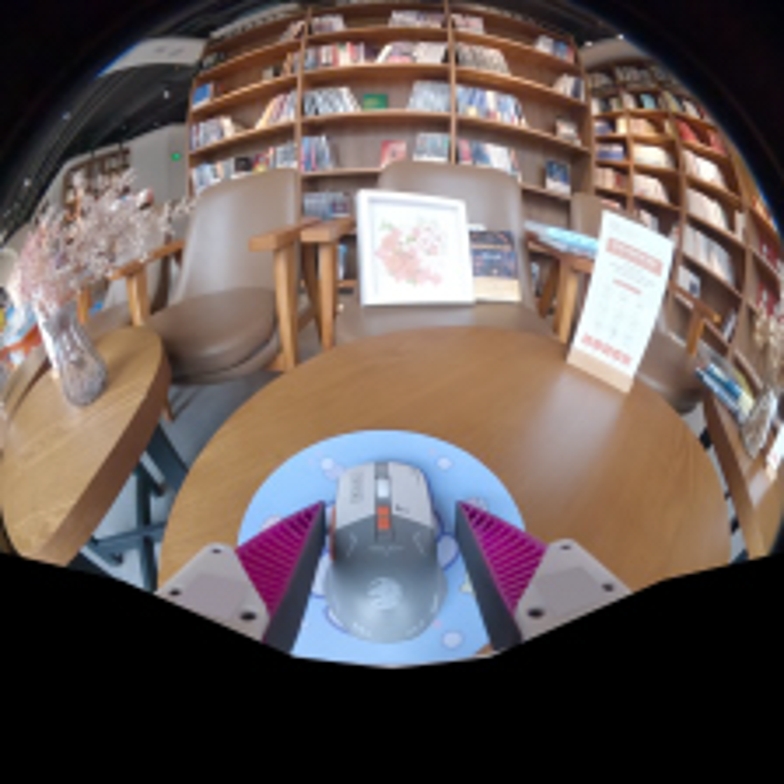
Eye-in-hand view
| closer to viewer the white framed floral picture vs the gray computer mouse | gray computer mouse |
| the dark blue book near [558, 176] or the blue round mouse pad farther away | dark blue book |
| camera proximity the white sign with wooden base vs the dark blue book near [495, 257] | white sign with wooden base |
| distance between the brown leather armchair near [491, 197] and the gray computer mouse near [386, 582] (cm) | 97 |
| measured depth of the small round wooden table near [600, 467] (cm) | 23 |
